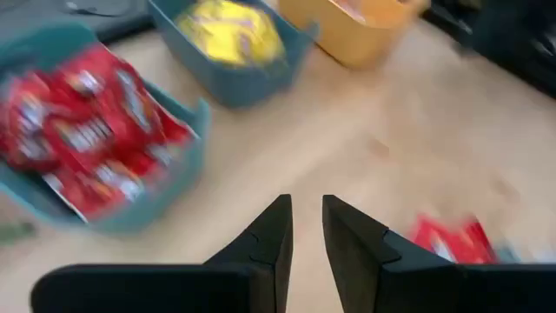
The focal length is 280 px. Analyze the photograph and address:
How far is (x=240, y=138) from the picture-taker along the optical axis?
0.33 metres

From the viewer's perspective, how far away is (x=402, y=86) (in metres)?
0.41

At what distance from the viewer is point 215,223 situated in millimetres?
277

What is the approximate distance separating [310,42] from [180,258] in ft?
0.87

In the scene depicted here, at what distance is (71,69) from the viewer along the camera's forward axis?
0.25m

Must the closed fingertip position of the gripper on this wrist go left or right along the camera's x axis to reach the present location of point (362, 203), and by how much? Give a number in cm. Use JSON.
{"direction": "right", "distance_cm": 8.1}

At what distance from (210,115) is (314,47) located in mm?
200

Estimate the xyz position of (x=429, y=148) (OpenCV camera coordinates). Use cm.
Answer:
(19.3, -1.5, 36.2)

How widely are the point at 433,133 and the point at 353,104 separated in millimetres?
113

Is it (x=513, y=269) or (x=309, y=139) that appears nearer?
(x=513, y=269)

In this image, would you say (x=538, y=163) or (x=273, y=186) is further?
(x=538, y=163)

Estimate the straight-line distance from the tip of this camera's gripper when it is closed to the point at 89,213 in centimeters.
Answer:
18.9

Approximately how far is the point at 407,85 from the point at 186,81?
1.033 ft

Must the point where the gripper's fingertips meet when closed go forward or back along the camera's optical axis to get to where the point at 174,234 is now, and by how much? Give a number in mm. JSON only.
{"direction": "forward", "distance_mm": 156}

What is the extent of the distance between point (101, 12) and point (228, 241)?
0.38m

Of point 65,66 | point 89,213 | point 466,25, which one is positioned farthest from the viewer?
point 466,25

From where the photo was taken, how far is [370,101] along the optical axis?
1.276 feet

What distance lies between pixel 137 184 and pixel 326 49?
1.033ft

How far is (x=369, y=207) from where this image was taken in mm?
307

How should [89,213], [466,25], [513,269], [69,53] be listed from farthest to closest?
[466,25], [69,53], [89,213], [513,269]

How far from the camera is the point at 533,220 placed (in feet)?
1.08

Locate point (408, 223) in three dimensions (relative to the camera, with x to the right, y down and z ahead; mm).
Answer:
(139, 69, 304)

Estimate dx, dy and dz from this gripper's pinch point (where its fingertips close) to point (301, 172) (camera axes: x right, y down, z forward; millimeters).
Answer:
(13, -4, 209)

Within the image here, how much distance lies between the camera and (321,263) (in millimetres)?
270

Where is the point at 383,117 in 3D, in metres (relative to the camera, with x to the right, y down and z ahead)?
(0.139, -0.056, 0.377)

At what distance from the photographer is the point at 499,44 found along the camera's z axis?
45.5cm

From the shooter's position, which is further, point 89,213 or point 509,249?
point 509,249
